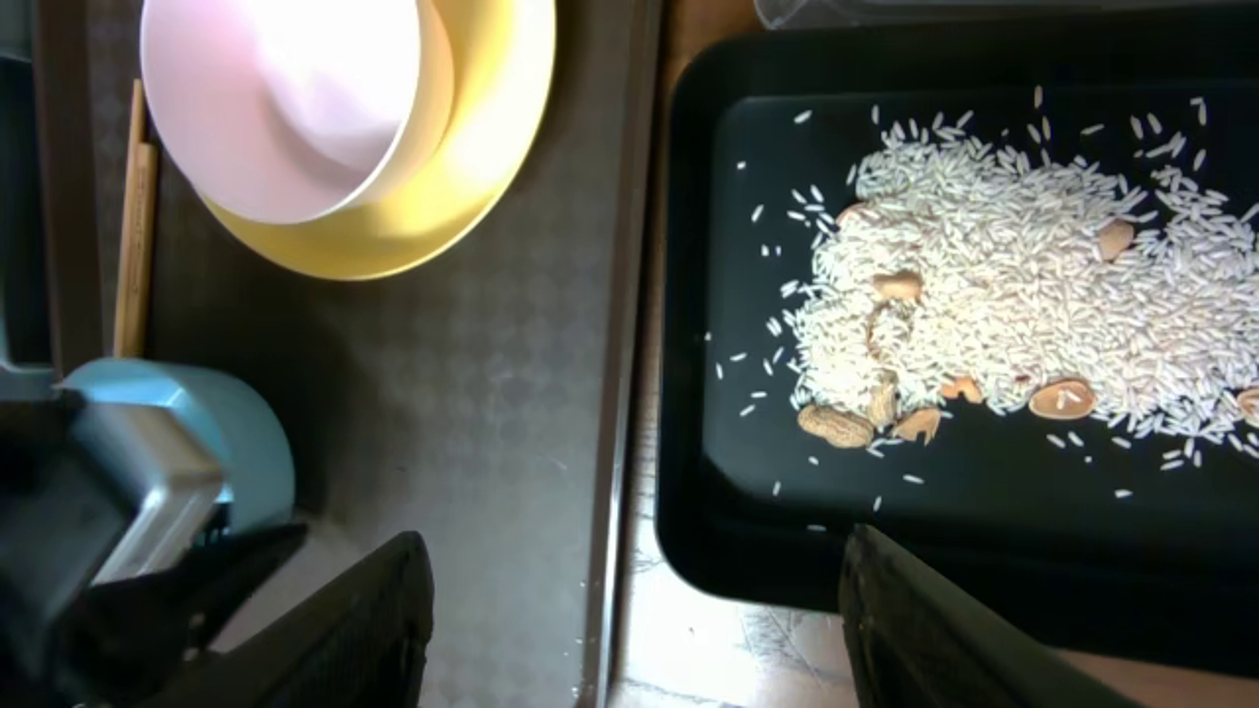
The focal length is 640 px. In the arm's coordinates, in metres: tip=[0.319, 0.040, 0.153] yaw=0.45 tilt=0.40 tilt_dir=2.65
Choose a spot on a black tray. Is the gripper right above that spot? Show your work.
Black tray: at (1122, 577)
Where the gripper would land: (725, 397)
Offset right in the picture ≈ 0.140 m
Offset up in the picture ≈ -0.058 m
Picture right, in the arm's axes = (cos(yaw), sin(yaw)) = (cos(0.45), sin(0.45)) = (0.900, 0.435)
Picture up, in the arm's axes = (-sin(yaw), cos(yaw)) = (-0.435, 0.900)
Move = offset right × picture right + offset up × picture up = 0.140 × (0.900, 0.435) + (-0.058) × (-0.435, 0.900) = (0.151, 0.009) m
Target = tip + move = (0.319, 0.040) + (0.151, 0.009) = (0.470, 0.049) m
Length of the move = √(0.151² + 0.009²) = 0.151 m
Lined up (within 0.02 m)? 0.151 ≥ 0.02, so no
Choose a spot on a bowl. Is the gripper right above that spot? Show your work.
Bowl: at (299, 87)
Where the gripper would land: (725, 397)
Offset right in the picture ≈ -0.186 m
Offset up in the picture ≈ 0.128 m
Picture right, in the arm's axes = (cos(yaw), sin(yaw)) = (cos(0.45), sin(0.45)) = (0.900, 0.435)
Picture up, in the arm's axes = (-sin(yaw), cos(yaw)) = (-0.435, 0.900)
Move = offset right × picture right + offset up × picture up = -0.186 × (0.900, 0.435) + 0.128 × (-0.435, 0.900) = (-0.223, 0.034) m
Target = tip + move = (0.319, 0.040) + (-0.223, 0.034) = (0.096, 0.074) m
Length of the move = √((-0.223)² + 0.034²) = 0.226 m
Lined up (within 0.02 m)? 0.226 ≥ 0.02, so no
